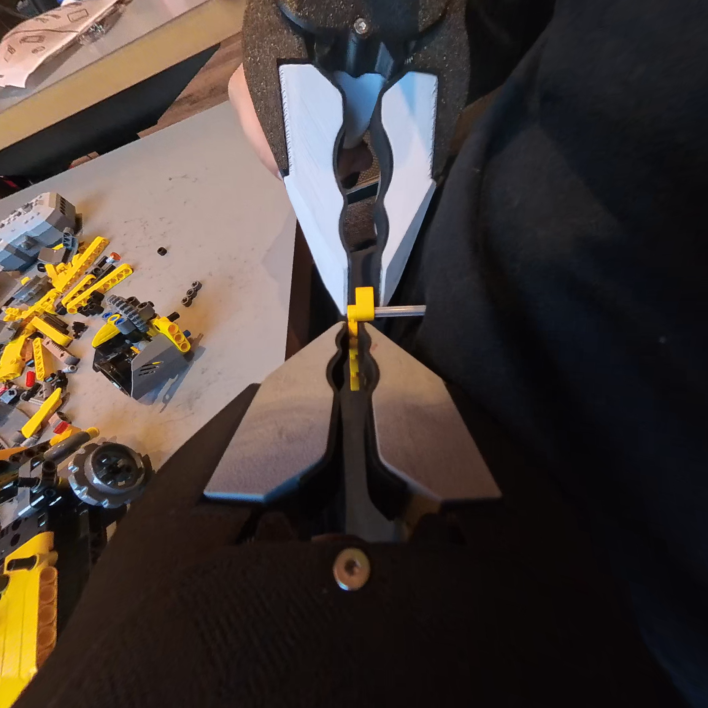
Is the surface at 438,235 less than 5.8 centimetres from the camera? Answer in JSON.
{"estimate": false}
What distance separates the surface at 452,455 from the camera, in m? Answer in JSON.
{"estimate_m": 0.073}
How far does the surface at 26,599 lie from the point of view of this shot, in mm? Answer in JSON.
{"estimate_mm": 134}
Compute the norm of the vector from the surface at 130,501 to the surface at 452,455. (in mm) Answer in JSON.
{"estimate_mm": 190}
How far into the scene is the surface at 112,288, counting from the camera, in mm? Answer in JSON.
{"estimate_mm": 296}
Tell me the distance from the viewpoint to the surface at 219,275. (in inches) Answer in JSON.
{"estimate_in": 10.0}
